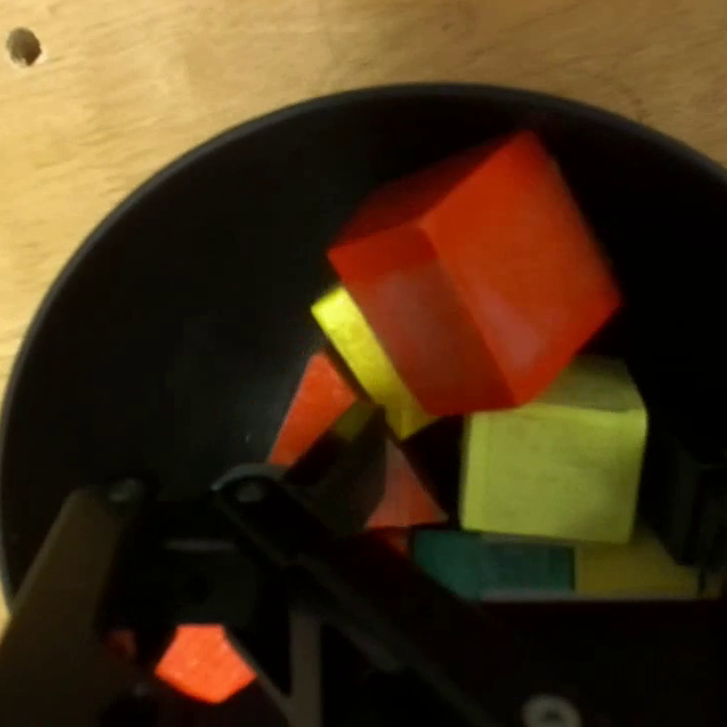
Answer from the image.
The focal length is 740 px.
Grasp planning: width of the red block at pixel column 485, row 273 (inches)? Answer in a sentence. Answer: For the red block at pixel column 485, row 273, the width is 1.7 inches.
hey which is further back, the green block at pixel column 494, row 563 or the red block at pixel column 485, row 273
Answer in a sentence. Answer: Of the green block at pixel column 494, row 563 and the red block at pixel column 485, row 273, the one farther from the camera is the green block.
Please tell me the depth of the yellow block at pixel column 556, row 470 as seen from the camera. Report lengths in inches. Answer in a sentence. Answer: The camera is separated from the yellow block at pixel column 556, row 470 by 5.7 inches.
